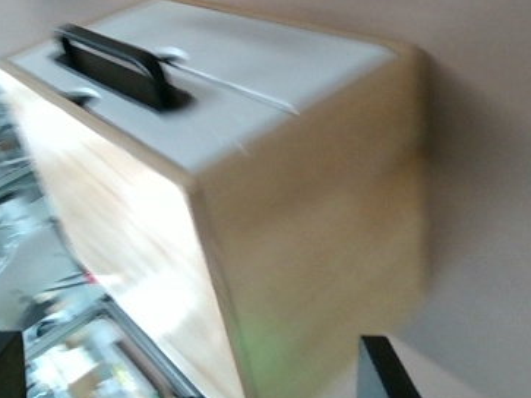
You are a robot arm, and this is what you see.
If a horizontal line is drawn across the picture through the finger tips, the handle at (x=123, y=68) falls above it.
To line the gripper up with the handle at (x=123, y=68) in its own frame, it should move 2.6 in left and 3.3 in up.
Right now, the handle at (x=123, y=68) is 11.1 in from the gripper tips.
